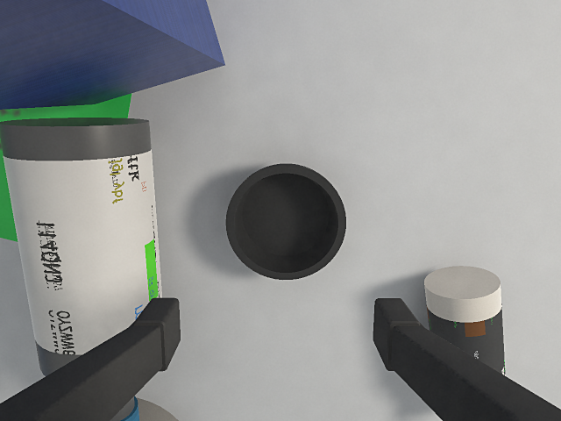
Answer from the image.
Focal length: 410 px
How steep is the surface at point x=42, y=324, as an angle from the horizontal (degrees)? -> 28
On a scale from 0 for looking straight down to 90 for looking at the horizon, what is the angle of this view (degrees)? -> 16
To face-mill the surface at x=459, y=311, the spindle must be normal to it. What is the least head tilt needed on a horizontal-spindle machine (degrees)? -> 64
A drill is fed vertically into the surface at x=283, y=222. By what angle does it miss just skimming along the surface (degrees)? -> 90
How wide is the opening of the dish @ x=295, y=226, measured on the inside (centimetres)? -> 6.1
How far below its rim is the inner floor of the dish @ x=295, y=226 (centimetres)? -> 1.9
